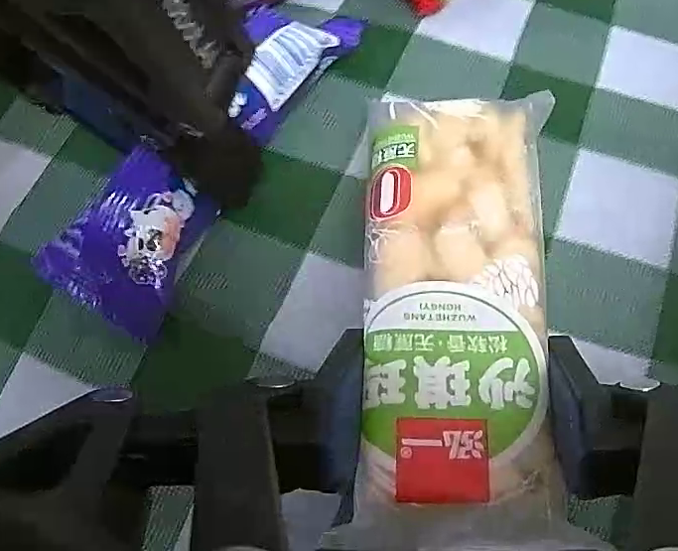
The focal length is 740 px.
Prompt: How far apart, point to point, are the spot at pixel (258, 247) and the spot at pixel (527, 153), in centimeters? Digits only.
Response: 8.0

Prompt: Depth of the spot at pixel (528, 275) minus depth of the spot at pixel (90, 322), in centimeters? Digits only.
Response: -5.6

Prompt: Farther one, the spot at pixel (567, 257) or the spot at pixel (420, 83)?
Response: spot at pixel (420, 83)

